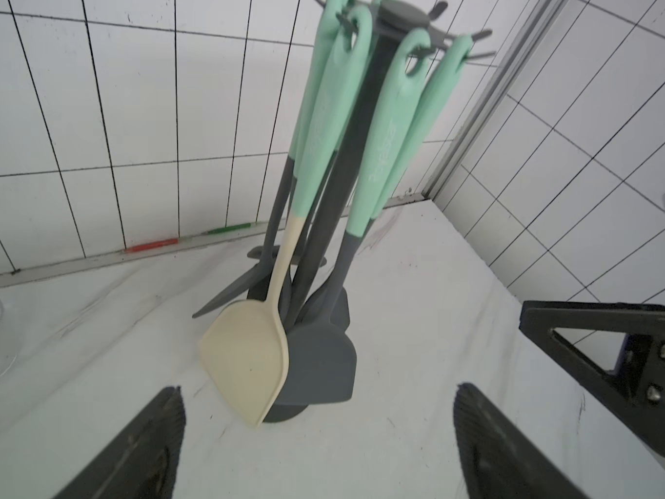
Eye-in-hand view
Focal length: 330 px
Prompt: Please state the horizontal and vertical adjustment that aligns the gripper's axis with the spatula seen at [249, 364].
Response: Go 5.6 centimetres to the left and 16.0 centimetres down.

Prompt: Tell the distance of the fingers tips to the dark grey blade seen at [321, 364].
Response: Distance is 22.9 centimetres.

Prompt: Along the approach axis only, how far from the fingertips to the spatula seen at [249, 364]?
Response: Approximately 14.4 centimetres.

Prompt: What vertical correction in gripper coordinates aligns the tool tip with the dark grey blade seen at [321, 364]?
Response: It's 17.1 centimetres down.

